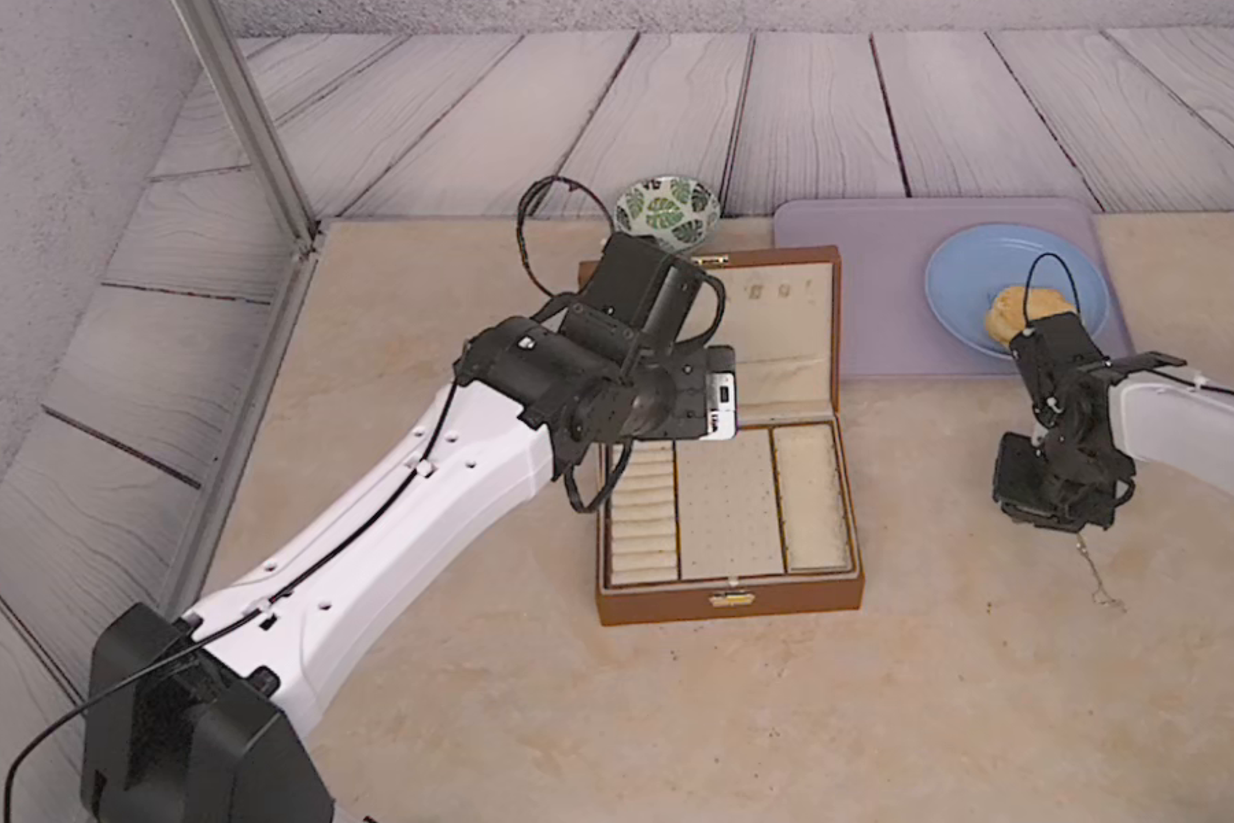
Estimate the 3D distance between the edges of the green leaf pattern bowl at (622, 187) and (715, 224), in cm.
11.7
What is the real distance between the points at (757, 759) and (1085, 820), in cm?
26.1
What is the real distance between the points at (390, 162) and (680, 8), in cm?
40.3
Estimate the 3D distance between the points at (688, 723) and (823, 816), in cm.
13.0
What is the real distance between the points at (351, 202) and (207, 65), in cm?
24.3
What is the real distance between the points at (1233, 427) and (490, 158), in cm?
86.3
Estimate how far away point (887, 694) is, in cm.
87.8
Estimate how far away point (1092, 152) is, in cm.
120.0
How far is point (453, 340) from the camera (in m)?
1.133
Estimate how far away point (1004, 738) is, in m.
0.854
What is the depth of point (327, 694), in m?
0.457
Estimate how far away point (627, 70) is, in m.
1.111
